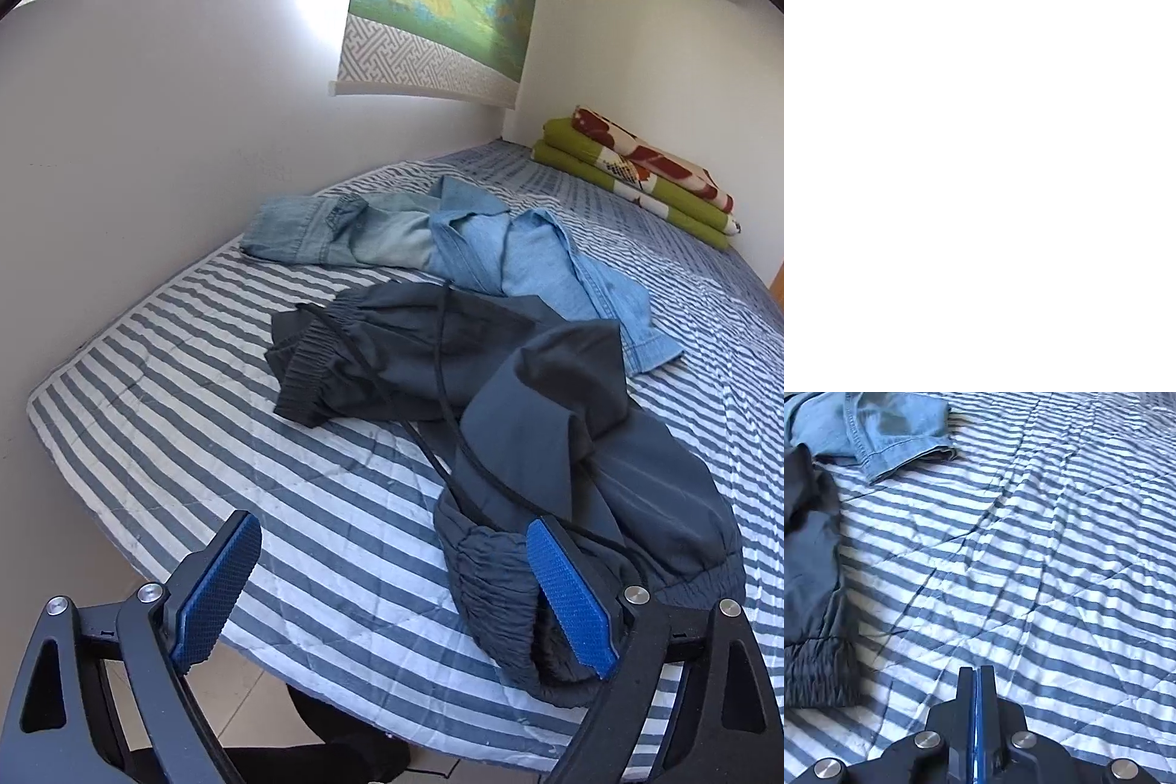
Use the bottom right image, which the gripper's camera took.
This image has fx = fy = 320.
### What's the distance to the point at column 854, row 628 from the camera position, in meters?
0.241 m

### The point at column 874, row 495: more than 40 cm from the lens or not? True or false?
false

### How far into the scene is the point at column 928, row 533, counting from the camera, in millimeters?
301 mm

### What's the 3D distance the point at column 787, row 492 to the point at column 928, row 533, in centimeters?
16.0 cm

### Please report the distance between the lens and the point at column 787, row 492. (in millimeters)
281 mm

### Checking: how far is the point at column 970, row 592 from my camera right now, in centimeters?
26.5 cm

